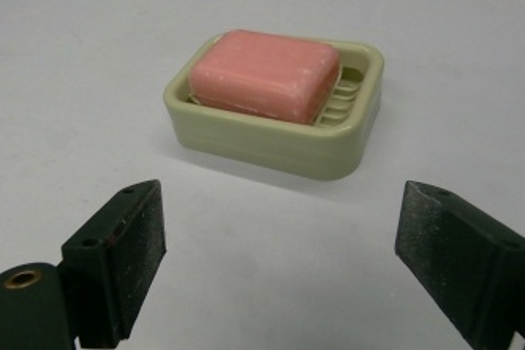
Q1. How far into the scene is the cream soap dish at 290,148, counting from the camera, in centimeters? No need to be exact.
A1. 18 cm

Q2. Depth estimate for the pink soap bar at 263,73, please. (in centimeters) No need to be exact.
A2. 19 cm

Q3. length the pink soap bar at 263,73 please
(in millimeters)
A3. 80 mm

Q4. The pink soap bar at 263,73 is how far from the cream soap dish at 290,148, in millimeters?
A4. 44 mm

